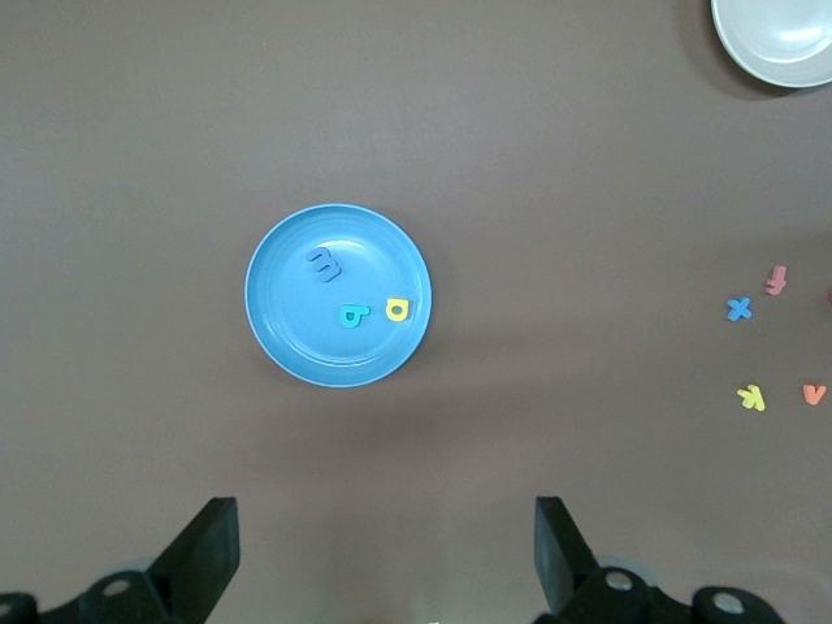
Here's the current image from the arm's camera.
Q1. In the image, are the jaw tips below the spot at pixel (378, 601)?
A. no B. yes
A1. A. no

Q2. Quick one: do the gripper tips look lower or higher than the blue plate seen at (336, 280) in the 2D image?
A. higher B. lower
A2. B. lower

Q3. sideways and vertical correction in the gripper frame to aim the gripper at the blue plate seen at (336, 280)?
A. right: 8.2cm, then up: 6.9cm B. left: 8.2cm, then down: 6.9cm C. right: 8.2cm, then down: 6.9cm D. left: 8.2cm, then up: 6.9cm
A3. D. left: 8.2cm, then up: 6.9cm

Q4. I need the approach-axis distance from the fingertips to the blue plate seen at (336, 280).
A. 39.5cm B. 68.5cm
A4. A. 39.5cm

